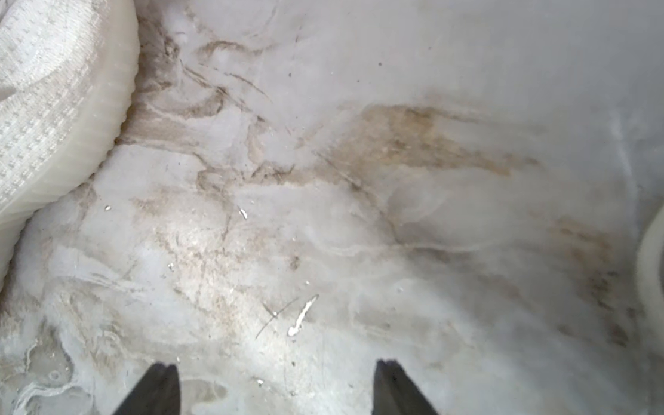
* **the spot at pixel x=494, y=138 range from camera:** 13.6 cm
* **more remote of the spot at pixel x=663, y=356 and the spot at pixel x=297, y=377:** the spot at pixel x=297, y=377
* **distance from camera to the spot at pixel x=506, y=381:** 14.1 cm
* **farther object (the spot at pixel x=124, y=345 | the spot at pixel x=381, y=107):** the spot at pixel x=124, y=345
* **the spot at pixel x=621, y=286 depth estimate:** 13.0 cm
